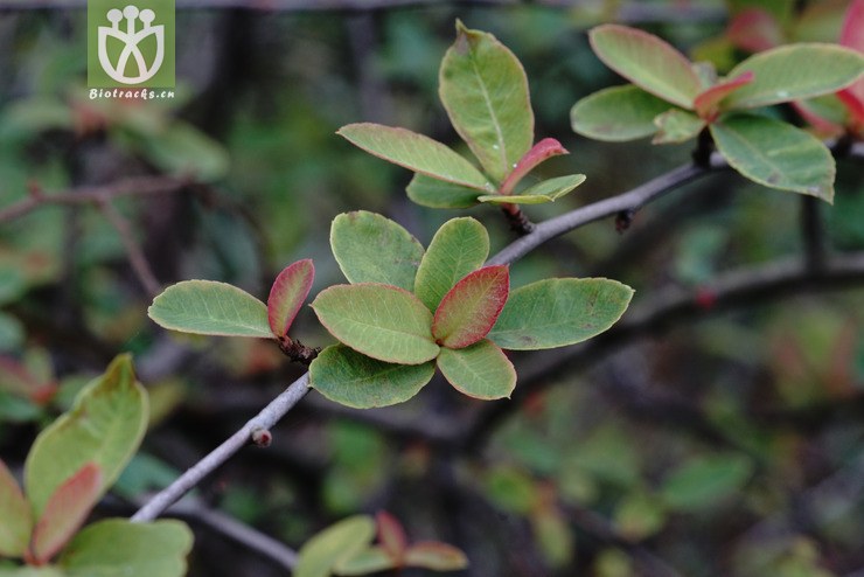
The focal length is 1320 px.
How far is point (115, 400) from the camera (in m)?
0.285
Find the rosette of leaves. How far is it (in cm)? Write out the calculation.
Location: (440, 314)
Edge pixels: (316, 314), (625, 307)
Apparent span = sqrt((625 - 316)^2 + (314 - 307)^2) = 309 px
Physical span ≈ 6.8 cm
Depth = focal length * physical span / apparent span = 1320 * 6.8 / 309 = 29.0 cm
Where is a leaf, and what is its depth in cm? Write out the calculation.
Location: (90, 435)
Edge pixels: (29, 500), (138, 383)
Apparent span = sqrt((138 - 29)^2 + (500 - 383)^2) = 160 px
Physical span ≈ 3.4 cm
Depth = focal length * physical span / apparent span = 1320 * 3.4 / 160 = 28.1 cm
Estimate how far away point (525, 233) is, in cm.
32.1
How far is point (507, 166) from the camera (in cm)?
32.3
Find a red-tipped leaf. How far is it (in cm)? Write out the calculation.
Location: (65, 512)
Edge pixels: (34, 560), (97, 465)
Apparent span = sqrt((97 - 34)^2 + (560 - 465)^2) = 114 px
Physical span ≈ 2.4 cm
Depth = focal length * physical span / apparent span = 1320 * 2.4 / 114 = 27.8 cm
